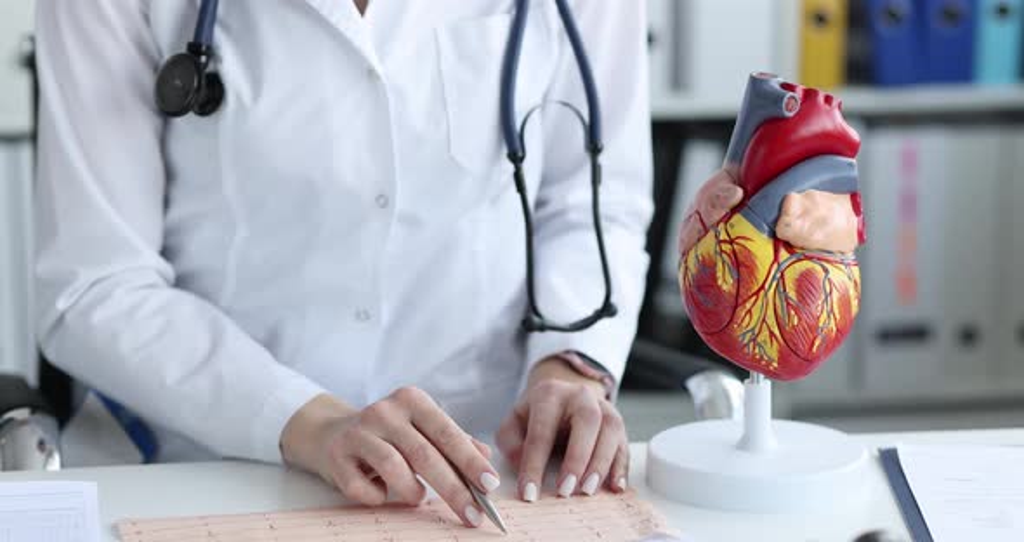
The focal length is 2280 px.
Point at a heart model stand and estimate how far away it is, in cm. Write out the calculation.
Position in the image: (755, 438)
Edge pixels: (755, 511), (759, 73)
Size in pixels = sqrt((759 - 755)^2 + (511 - 73)^2) = 438 px
Real size ≈ 25.4 cm
Depth = focal length * real size / size in pixels = 2280 * 25.4 / 438 = 132.2 cm
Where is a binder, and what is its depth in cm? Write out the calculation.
Position in the image: (931, 261)
Edge pixels: (927, 393), (938, 129)
Size in pixels = sqrt((938 - 927)^2 + (393 - 129)^2) = 264 px
Real size ≈ 33.8 cm
Depth = focal length * real size / size in pixels = 2280 * 33.8 / 264 = 291.9 cm
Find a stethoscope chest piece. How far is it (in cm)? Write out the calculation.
Position in the image: (188, 85)
Edge pixels: (158, 73), (223, 101)
Size in pixels = sqrt((223 - 158)^2 + (101 - 73)^2) = 71 px
Real size ≈ 4.5 cm
Depth = focal length * real size / size in pixels = 2280 * 4.5 / 71 = 144.5 cm
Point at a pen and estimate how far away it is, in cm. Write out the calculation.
Position in the image: (483, 501)
Edge pixels: (450, 462), (507, 532)
Size in pixels = sqrt((507 - 450)^2 + (532 - 462)^2) = 90 px
Real size ≈ 5.1 cm
Depth = focal length * real size / size in pixels = 2280 * 5.1 / 90 = 129.2 cm
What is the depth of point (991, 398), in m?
3.05
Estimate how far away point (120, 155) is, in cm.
152.8
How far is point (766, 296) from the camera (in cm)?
127.5
